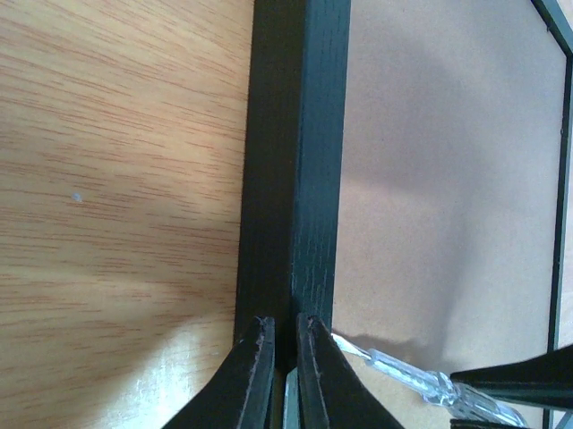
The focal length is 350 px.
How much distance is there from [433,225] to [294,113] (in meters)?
0.107

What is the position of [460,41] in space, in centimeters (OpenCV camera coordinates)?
(9.3, -9.0, 18.2)

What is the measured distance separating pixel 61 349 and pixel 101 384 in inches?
0.56

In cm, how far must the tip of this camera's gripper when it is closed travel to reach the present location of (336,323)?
4.0

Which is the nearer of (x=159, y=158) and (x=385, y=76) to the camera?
(x=159, y=158)

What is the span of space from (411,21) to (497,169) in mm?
112

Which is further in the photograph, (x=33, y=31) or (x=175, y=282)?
(x=175, y=282)

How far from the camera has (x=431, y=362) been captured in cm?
16.9

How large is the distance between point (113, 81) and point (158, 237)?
0.133 ft

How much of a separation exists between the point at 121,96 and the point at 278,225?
52 mm

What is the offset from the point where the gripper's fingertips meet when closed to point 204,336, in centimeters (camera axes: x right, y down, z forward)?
(-2.4, 0.4, 1.0)

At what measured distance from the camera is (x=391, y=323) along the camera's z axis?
0.492 ft

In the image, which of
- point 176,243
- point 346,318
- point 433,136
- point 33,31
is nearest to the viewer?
point 33,31

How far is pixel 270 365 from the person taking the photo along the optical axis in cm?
7.6

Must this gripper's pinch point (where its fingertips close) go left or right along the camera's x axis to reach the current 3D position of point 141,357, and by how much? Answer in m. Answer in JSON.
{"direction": "left", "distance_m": 0.039}

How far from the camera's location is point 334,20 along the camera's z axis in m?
0.107

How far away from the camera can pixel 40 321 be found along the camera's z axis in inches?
3.05

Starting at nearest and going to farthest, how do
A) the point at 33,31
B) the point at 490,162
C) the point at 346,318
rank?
1. the point at 33,31
2. the point at 346,318
3. the point at 490,162

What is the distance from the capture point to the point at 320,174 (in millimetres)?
102

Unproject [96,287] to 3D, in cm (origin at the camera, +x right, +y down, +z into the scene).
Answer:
(-4.6, 1.8, 8.5)

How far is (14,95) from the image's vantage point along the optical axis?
73 mm

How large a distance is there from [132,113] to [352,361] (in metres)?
0.115

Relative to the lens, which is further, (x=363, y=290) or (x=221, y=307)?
(x=363, y=290)

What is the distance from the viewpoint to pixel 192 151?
0.100m

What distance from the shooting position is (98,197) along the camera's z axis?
0.276 ft

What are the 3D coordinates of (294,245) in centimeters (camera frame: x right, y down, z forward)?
(0.3, 0.9, 9.4)

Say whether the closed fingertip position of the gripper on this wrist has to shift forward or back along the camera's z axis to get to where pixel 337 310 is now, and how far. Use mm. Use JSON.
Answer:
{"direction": "forward", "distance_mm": 34}
